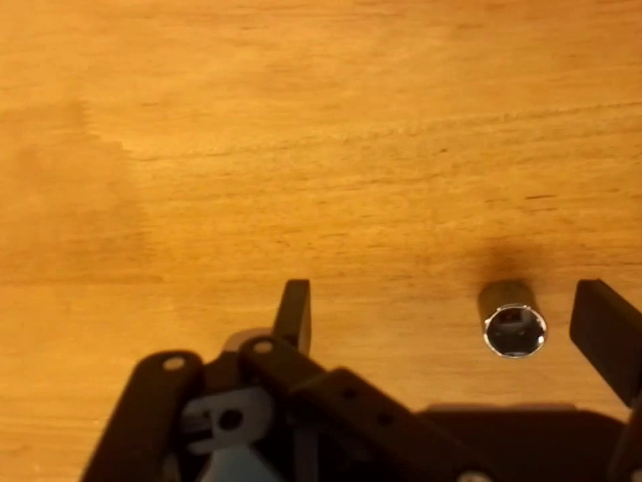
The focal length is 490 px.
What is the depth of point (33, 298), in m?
0.282
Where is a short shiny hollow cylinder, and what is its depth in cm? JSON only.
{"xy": [511, 318], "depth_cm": 21.3}
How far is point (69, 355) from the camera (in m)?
0.291
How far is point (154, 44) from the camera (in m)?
0.225
